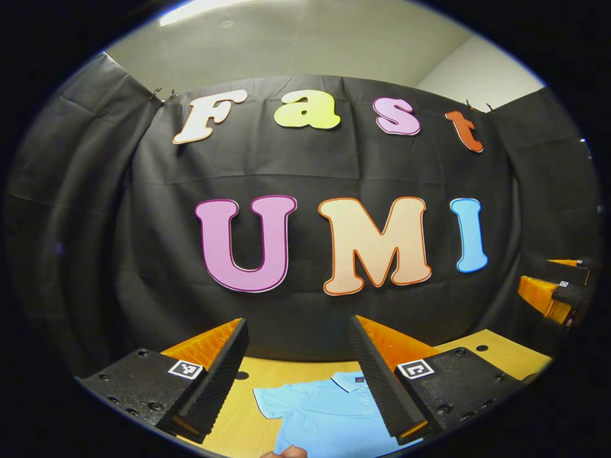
Need depth of the spot at pixel (150, 310) from the camera.
1. 2286 mm
2. 513 mm
3. 1083 mm
4. 4827 mm
-> 2
Need depth of the spot at pixel (415, 247) from the camera.
1. 512 mm
2. 765 mm
3. 343 mm
-> 1
Which is further into the scene, the spot at pixel (303, 325) or the spot at pixel (163, 111)?
1. the spot at pixel (303, 325)
2. the spot at pixel (163, 111)
-> 2
Can you tell how far the spot at pixel (296, 376) is from the camera?
1. 463 mm
2. 983 mm
3. 2088 mm
-> 1
Based on this photo, what's the distance between the spot at pixel (303, 325) and the spot at pixel (415, 247)?
1. 602 mm
2. 271 mm
3. 404 mm
-> 3
Would the spot at pixel (377, 163) be more than 1400 mm from the camera in this shot?
1. Yes
2. No
-> 2
Measure the spot at pixel (257, 113) to the spot at pixel (377, 163), straight line.
1. 672 mm
2. 465 mm
-> 2
Range to the spot at pixel (257, 113)?
1. 613 mm
2. 1323 mm
-> 1
